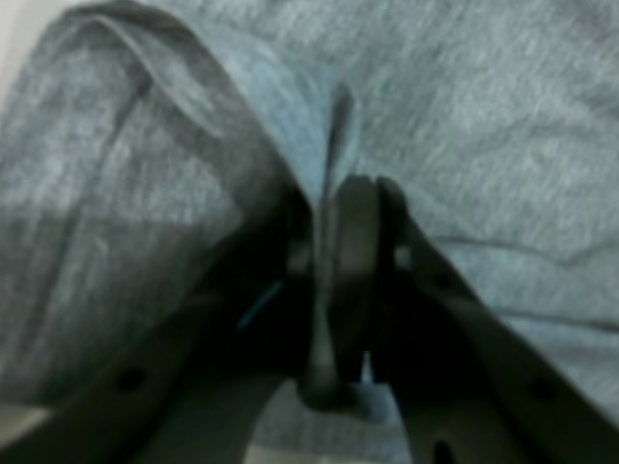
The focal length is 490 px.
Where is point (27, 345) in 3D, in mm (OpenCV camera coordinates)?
(-65, 26, 118)

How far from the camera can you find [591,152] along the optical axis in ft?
0.616

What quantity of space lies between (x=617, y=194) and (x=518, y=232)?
0.206ft

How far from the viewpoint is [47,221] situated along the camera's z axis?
114 mm

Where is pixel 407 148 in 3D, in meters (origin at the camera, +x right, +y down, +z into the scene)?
(0.032, -0.027, 0.155)

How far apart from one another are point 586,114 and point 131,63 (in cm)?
16.5

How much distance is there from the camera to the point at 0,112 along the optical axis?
0.359 feet

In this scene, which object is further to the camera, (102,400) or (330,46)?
(330,46)

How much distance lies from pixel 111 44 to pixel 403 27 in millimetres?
82

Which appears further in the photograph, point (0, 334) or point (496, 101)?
point (496, 101)

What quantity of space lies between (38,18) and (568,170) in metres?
0.180

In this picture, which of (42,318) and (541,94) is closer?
(42,318)

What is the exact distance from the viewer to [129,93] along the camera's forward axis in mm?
115

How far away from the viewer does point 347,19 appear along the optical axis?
5.34 inches

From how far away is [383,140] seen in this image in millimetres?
151

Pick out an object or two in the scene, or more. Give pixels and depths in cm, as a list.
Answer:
- T-shirt (573, 118): 17.9 cm

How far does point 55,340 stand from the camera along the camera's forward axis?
11.9 centimetres

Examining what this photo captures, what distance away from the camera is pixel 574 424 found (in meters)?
0.057
